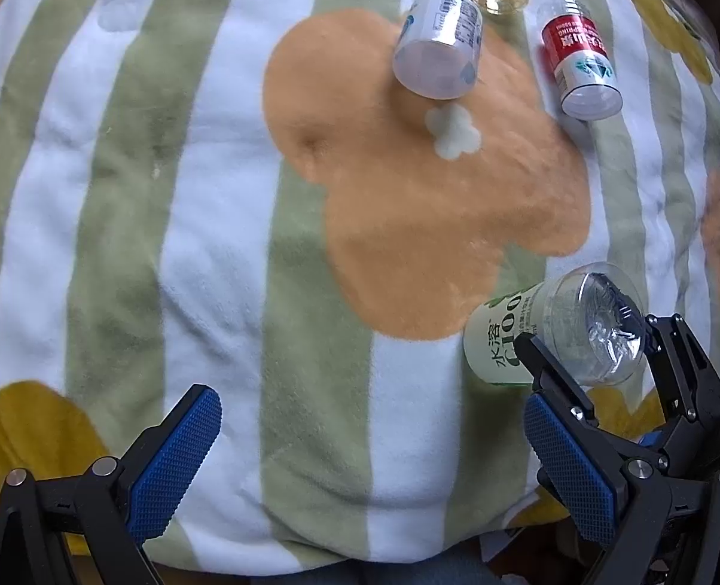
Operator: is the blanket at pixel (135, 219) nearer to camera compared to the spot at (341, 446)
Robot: Yes.
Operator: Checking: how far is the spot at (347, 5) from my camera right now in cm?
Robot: 20.9
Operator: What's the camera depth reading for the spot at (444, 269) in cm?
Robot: 21.7
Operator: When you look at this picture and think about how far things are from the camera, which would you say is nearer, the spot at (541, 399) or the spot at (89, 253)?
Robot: spot at (541, 399)
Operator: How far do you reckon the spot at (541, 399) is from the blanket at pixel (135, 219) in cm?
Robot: 20.1
